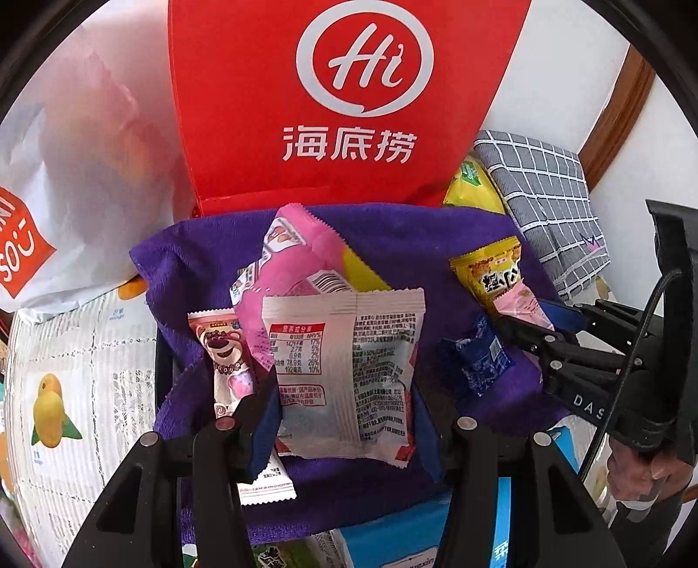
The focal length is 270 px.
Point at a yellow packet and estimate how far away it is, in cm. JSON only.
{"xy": [488, 271], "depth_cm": 19.6}
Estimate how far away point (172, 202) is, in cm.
17.4
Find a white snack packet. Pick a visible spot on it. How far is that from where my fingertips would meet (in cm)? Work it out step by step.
Where the fingertips would meet: at (343, 374), depth: about 13.1 cm
White snack packet: at (330, 359), depth: about 9.4 cm
Forward = object depth - fingertip depth = 9.4 - 13.1 = -3.7 cm
Right of the fingertips: about -0.4 cm
Down from the fingertips: about -1.5 cm
Distance = sqrt(forward^2 + right^2 + down^2) = sqrt((-3.7)^2 + (-0.4)^2 + (-1.5)^2) = 4.0 cm
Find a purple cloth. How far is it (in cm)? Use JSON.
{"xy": [190, 263], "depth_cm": 16.7}
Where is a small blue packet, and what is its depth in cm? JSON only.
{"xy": [480, 355], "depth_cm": 16.7}
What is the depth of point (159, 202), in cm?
15.9
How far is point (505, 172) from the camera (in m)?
0.243
